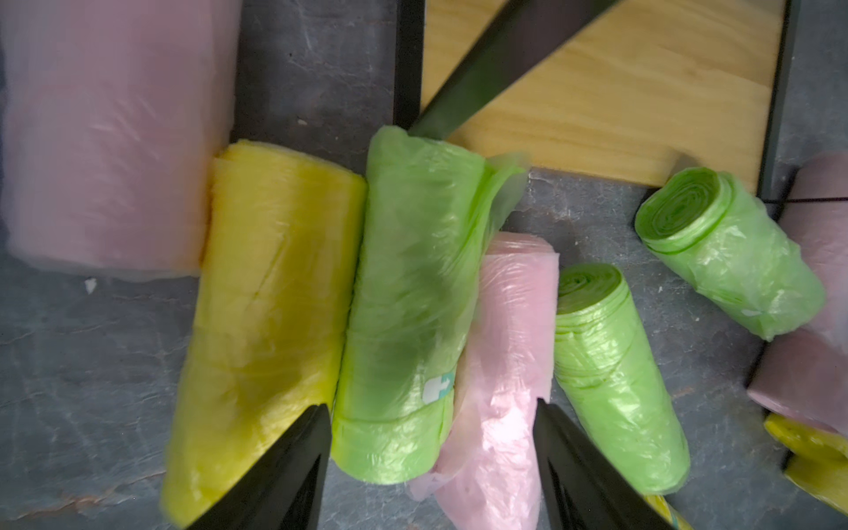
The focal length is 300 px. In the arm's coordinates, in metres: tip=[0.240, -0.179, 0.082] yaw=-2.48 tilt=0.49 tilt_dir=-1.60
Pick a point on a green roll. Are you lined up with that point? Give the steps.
Green roll: at (409, 298)
Where the gripper would land: (408, 386)
Offset right in the image ~ 0.000 m
Offset up in the image ~ 0.033 m
Image right, in the arm's axes = (cos(yaw), sin(yaw)) = (cos(-2.48), sin(-2.48)) = (-0.789, -0.614)
Image up, in the arm's axes = (-sin(yaw), cos(yaw)) = (0.614, -0.789)
Move = offset right * image right + offset up * image up = 0.000 * (-0.789, -0.614) + 0.033 * (0.614, -0.789) = (0.020, -0.026) m
Goal = tip + move = (0.240, -0.179) + (0.020, -0.026) = (0.260, -0.205) m
Distance to move = sqrt(0.020**2 + (-0.026)**2) = 0.033 m
Lined up (within 0.02 m)? 0.033 >= 0.02, so no
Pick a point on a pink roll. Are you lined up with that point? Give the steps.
Pink roll: at (505, 367)
Where the gripper would land: (408, 386)
Offset right in the image ~ 0.046 m
Offset up in the image ~ -0.001 m
Image right, in the arm's axes = (cos(yaw), sin(yaw)) = (cos(-2.48), sin(-2.48)) = (-0.789, -0.614)
Image up, in the arm's axes = (-sin(yaw), cos(yaw)) = (0.614, -0.789)
Move = offset right * image right + offset up * image up = 0.046 * (-0.789, -0.614) + (-0.001) * (0.614, -0.789) = (-0.037, -0.027) m
Goal = tip + move = (0.240, -0.179) + (-0.037, -0.027) = (0.203, -0.206) m
Distance to move = sqrt((-0.037)**2 + (-0.027)**2) = 0.046 m
Lined up (within 0.02 m)? 0.046 >= 0.02, so no
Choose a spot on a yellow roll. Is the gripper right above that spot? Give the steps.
Yellow roll: at (270, 298)
Where the gripper would land: (408, 386)
Offset right in the image ~ -0.048 m
Offset up in the image ~ 0.036 m
Image right, in the arm's axes = (cos(yaw), sin(yaw)) = (cos(-2.48), sin(-2.48)) = (-0.789, -0.614)
Image up, in the arm's axes = (-sin(yaw), cos(yaw)) = (0.614, -0.789)
Move = offset right * image right + offset up * image up = -0.048 * (-0.789, -0.614) + 0.036 * (0.614, -0.789) = (0.060, 0.001) m
Goal = tip + move = (0.240, -0.179) + (0.060, 0.001) = (0.300, -0.178) m
Distance to move = sqrt(0.060**2 + 0.001**2) = 0.060 m
Lined up (within 0.02 m)? 0.060 >= 0.02, so no
